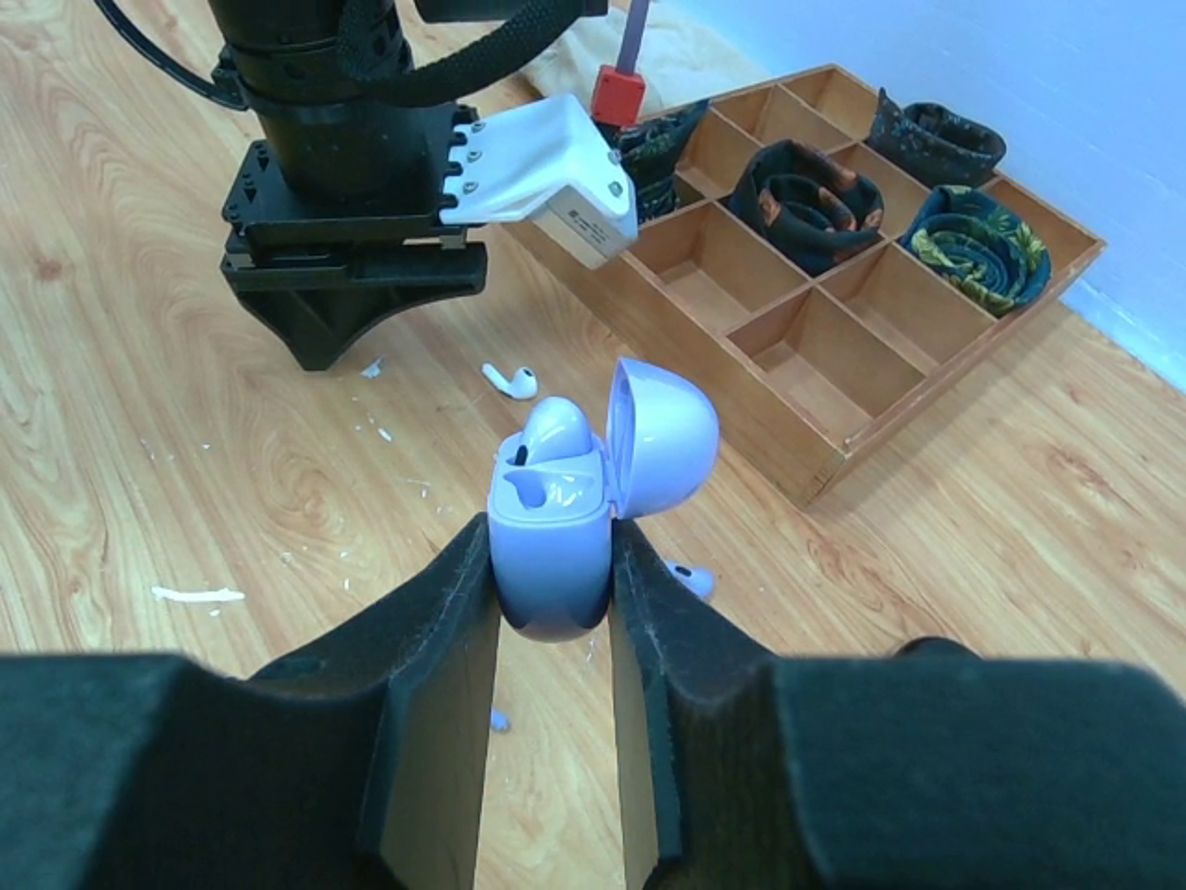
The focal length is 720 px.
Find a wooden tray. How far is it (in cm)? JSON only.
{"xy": [812, 369], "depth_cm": 43.2}
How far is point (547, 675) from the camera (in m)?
0.293
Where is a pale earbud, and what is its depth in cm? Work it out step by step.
Pixel: (558, 431)
Opposite edges: (521, 434), (587, 421)
Apparent size = √((587 − 521)² + (434 − 421)²) = 67 px
Real size ≈ 1.2 cm
Distance = focal length × real size ÷ apparent size = 720 × 1.2 ÷ 67 = 12.9 cm
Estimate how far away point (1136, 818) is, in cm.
3.0
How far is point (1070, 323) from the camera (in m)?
0.527
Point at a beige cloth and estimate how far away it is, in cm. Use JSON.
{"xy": [690, 63], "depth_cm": 61.0}
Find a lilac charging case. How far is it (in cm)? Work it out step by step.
Pixel: (553, 510)
Opposite edges: (500, 599), (669, 374)
Apparent size = √((669 − 500)² + (599 − 374)²) = 281 px
Real size ≈ 4.6 cm
Distance = focal length × real size ÷ apparent size = 720 × 4.6 ÷ 281 = 11.8 cm
